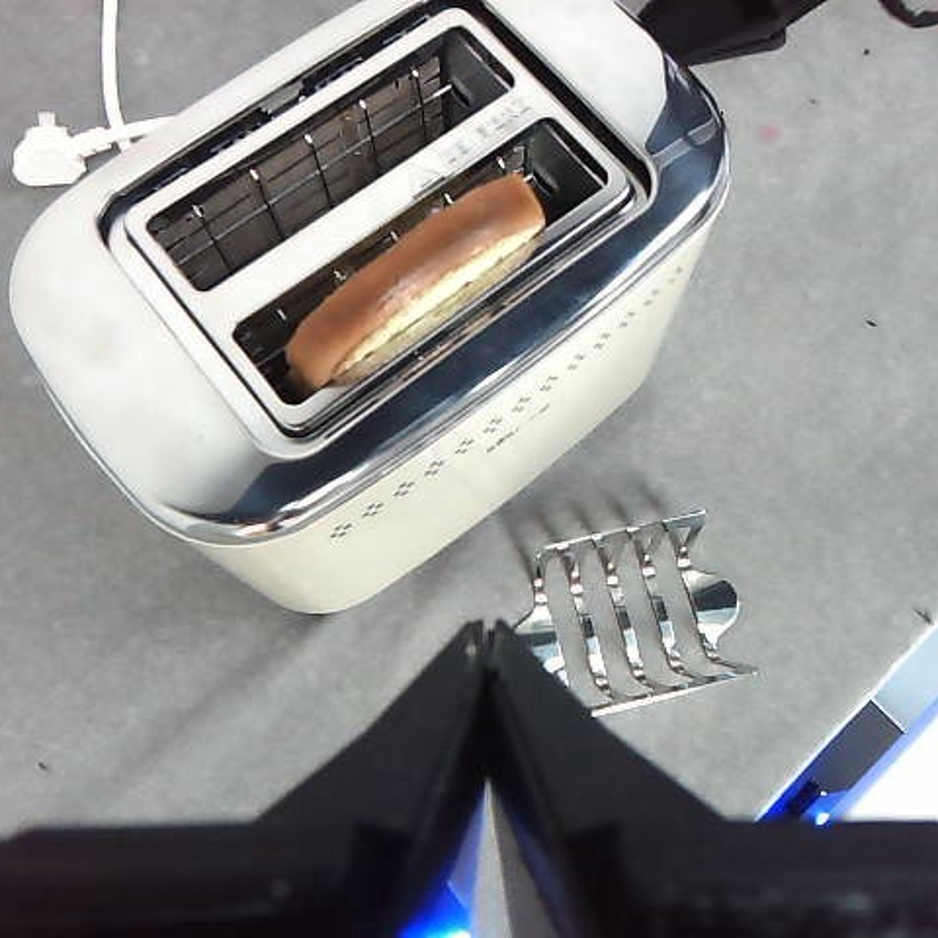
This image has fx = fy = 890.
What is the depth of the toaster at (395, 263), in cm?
31.1
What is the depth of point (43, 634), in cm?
44.5
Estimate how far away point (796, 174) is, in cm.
52.5
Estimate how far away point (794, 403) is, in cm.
48.1
